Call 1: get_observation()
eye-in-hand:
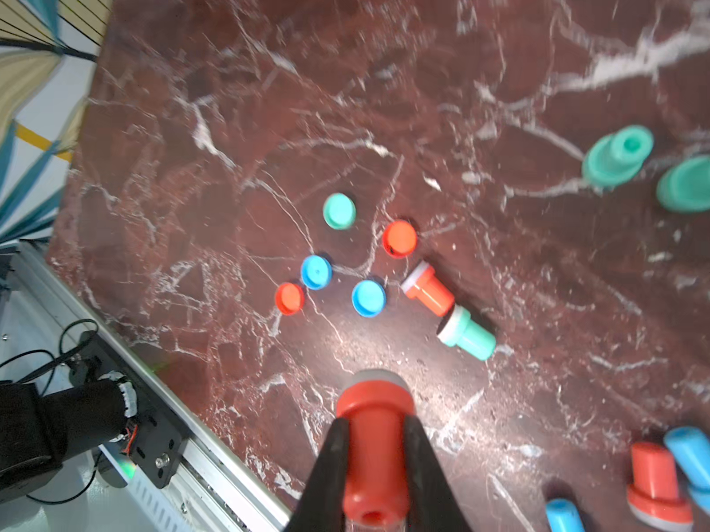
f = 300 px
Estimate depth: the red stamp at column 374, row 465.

0.074 metres.

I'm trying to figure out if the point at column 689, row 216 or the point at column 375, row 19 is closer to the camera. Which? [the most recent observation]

The point at column 689, row 216.

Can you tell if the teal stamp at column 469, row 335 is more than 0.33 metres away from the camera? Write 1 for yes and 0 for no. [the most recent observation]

0

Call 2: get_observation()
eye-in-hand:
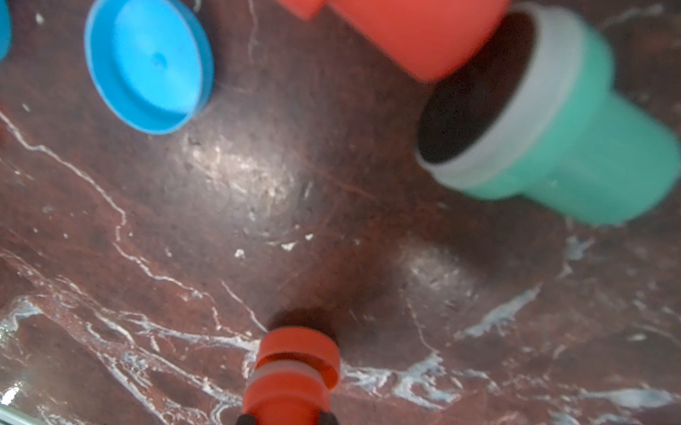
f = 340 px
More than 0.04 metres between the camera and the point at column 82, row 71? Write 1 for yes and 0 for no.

1

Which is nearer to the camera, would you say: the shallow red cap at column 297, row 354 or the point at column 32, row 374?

The shallow red cap at column 297, row 354.

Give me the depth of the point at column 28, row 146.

0.085 metres.

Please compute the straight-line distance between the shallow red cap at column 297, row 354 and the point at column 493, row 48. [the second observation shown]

0.079 metres.

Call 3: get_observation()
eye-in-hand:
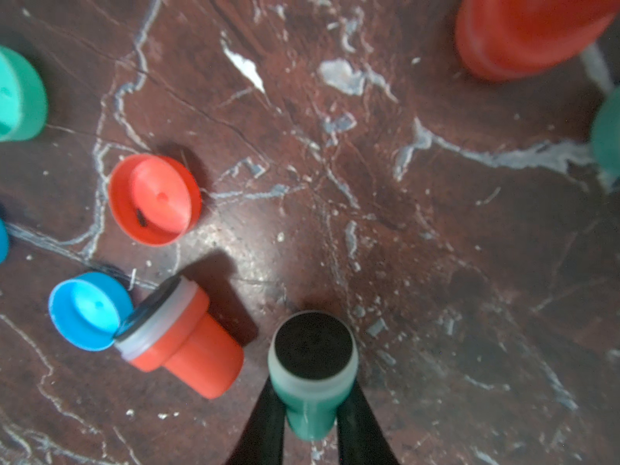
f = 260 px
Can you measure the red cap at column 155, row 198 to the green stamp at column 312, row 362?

0.068 metres.

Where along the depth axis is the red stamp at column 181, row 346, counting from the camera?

0.075 metres.

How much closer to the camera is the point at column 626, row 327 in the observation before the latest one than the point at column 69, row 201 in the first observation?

0.336 metres.

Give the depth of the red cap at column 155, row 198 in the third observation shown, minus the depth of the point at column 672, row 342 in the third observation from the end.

-0.080 metres.

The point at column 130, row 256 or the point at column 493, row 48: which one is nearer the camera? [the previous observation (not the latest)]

The point at column 493, row 48.

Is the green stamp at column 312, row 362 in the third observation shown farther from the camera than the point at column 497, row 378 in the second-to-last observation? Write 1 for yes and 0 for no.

0

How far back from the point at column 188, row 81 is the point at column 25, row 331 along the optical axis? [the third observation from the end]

0.135 metres.

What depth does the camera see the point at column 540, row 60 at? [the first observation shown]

0.191 metres.

